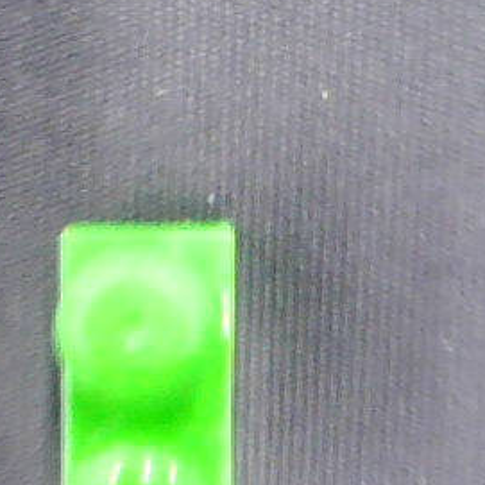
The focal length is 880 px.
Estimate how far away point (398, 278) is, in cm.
17.2
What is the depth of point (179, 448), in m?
0.142
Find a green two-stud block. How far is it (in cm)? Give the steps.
Position in the image: (144, 414)
Edge pixels: (61, 415), (231, 415)
Size in pixels = 231 - 61 = 170 px
Real size ≈ 2.9 cm
Depth = focal length * real size / size in pixels = 880 * 2.9 / 170 = 15.0 cm
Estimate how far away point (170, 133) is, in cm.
17.4
